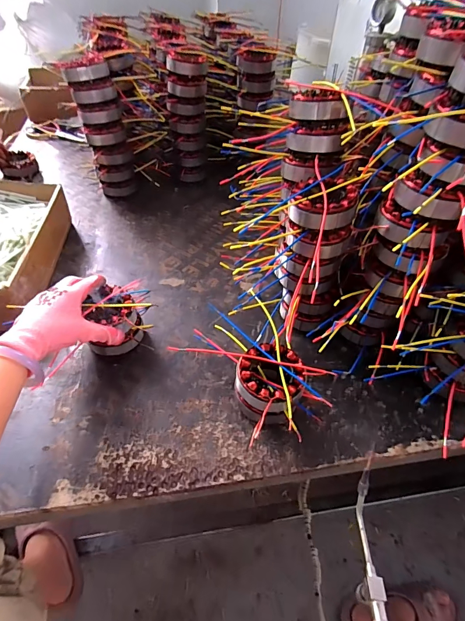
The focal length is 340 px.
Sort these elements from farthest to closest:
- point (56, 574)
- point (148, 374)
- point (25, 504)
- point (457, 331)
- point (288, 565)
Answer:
1. point (288, 565)
2. point (56, 574)
3. point (148, 374)
4. point (457, 331)
5. point (25, 504)

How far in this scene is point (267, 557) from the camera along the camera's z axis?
0.821 m

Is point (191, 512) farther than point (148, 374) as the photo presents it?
Yes

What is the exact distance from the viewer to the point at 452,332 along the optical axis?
0.438 meters

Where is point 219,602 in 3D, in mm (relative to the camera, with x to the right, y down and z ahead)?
(-28, 648, 759)

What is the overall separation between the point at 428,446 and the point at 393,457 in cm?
5.0

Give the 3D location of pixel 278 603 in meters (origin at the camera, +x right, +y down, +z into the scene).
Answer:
(0.102, 0.647, 0.752)

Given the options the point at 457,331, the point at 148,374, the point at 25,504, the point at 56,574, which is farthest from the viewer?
the point at 56,574

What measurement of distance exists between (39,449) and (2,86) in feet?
4.232

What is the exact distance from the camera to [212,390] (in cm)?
49.2

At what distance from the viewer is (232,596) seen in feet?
2.509

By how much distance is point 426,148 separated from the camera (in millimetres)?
375

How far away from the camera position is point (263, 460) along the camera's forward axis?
0.429m

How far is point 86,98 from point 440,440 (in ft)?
2.735

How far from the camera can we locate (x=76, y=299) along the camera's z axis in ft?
1.447

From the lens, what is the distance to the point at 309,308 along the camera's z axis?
0.533m

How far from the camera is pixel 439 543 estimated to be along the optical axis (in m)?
0.833

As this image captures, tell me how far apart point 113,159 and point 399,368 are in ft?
2.278

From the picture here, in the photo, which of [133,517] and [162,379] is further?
[133,517]

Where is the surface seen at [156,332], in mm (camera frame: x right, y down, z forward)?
(-124, 36, 556)

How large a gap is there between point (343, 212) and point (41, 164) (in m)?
0.848

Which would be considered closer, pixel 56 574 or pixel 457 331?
pixel 457 331

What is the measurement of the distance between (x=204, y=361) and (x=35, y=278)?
31.3 cm
